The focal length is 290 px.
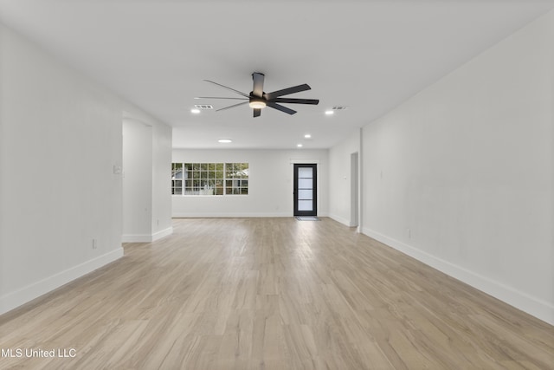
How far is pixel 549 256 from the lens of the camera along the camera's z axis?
2.28 metres

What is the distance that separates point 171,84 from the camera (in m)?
3.86

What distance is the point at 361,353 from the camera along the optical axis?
1770mm

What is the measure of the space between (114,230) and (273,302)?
113 inches

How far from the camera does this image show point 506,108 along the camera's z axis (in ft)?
8.82

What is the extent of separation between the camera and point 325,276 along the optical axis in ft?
10.9

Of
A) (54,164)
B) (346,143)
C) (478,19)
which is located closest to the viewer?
(478,19)

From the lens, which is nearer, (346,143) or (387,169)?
(387,169)

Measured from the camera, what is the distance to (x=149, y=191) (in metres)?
5.52

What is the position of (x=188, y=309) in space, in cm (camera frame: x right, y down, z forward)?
(-75, 105, 242)

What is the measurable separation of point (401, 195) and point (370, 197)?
1372mm

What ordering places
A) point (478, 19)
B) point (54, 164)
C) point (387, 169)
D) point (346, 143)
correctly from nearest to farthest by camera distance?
point (478, 19)
point (54, 164)
point (387, 169)
point (346, 143)

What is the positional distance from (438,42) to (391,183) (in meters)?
2.72

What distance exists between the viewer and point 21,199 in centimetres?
261

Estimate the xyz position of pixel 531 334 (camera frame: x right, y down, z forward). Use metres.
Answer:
(1.78, 1.04, 2.02)

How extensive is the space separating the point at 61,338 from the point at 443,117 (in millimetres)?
4377

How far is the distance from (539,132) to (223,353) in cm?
296

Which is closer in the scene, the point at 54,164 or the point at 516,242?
the point at 516,242

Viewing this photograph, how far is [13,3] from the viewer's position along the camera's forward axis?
2199 mm

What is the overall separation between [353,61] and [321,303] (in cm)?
253

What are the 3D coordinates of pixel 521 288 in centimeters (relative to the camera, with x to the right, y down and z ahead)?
(211, 89, 249)

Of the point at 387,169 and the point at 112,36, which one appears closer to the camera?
the point at 112,36

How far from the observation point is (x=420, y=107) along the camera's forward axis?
13.8 ft
